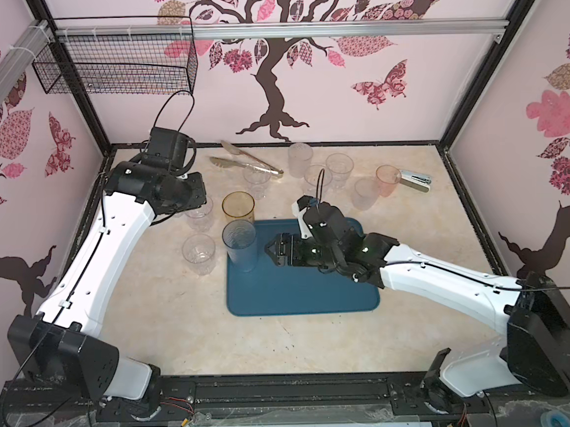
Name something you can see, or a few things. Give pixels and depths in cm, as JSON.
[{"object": "amber yellow tall glass", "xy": [236, 204], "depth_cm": 91.9}, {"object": "clear glass back tall", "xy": [300, 155], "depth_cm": 111.9}, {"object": "grey blue plastic cup", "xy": [239, 236], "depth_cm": 91.0}, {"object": "clear glass", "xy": [258, 180], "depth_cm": 112.0}, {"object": "black wire mesh basket", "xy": [158, 64], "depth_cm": 81.1}, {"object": "metal serving tongs", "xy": [224, 163], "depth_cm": 116.9}]
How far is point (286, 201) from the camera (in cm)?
109.3
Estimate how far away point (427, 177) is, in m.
1.118
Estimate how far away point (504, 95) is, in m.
1.089
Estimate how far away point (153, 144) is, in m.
0.583
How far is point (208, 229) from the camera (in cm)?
102.8
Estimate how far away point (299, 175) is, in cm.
114.3
